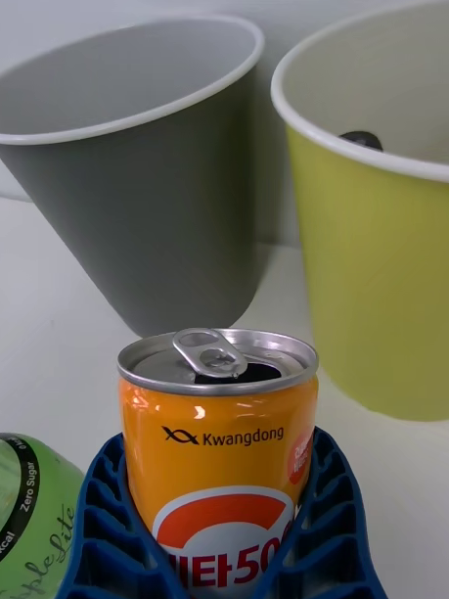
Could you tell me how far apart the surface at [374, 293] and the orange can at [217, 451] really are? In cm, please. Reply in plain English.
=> Just about 15.9cm.
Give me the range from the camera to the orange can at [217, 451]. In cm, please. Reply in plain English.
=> Depth: 7.5cm.
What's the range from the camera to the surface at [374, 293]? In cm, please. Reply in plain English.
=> About 20.7cm from the camera.
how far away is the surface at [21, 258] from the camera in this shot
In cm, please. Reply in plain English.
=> Around 51.2cm.
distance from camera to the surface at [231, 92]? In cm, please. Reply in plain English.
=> 22.5cm, roughly.
